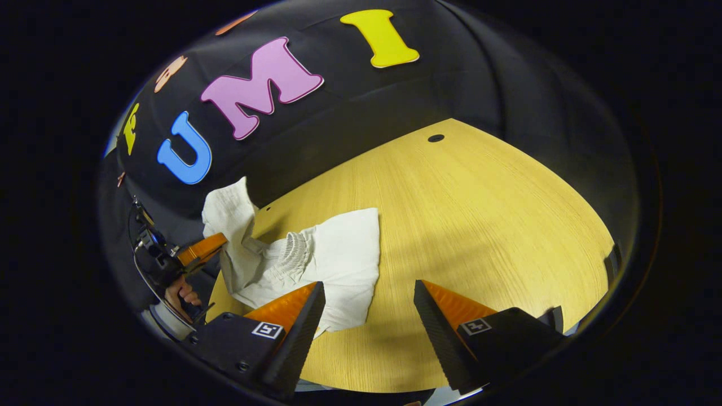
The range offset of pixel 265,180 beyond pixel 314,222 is 17.9 cm.
